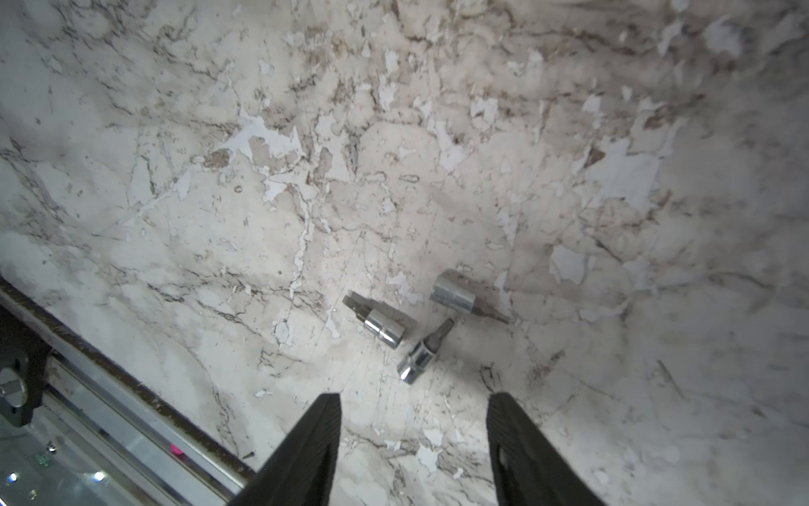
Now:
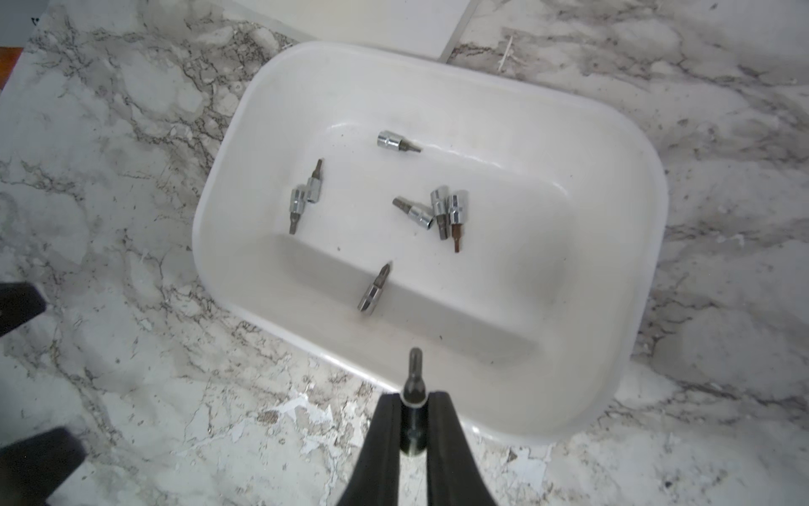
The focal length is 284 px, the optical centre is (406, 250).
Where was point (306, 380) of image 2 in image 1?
[258, 95]
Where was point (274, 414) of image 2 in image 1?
[224, 154]
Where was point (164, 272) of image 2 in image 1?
out of view
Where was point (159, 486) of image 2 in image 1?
[114, 262]
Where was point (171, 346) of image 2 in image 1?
[88, 88]
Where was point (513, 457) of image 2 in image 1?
[597, 156]
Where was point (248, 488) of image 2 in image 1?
[206, 256]
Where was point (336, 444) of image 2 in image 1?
[308, 181]
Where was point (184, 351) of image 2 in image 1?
[103, 91]
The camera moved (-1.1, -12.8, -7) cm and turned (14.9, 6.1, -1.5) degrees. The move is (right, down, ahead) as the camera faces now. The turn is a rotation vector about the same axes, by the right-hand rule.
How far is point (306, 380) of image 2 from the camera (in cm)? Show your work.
In image 1: (258, 95)
Lens distortion: small, but non-square pixels can throw off triangulation
Depth by eye ≈ 21.6 cm
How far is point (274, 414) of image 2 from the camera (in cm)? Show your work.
In image 1: (224, 154)
Lens distortion: small, but non-square pixels can throw off triangulation
Depth by eye ≈ 21.7 cm
